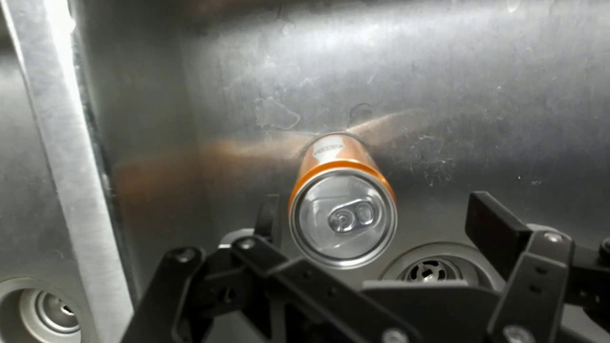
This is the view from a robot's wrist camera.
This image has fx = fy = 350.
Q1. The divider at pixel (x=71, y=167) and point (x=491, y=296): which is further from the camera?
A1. divider at pixel (x=71, y=167)

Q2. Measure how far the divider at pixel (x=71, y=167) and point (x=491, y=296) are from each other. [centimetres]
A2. 16.7

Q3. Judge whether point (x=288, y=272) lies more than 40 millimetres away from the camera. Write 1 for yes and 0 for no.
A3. 1

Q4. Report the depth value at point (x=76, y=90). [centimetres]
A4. 14.6

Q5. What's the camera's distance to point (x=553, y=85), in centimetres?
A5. 25.4

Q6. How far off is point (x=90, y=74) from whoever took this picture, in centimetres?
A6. 15.1

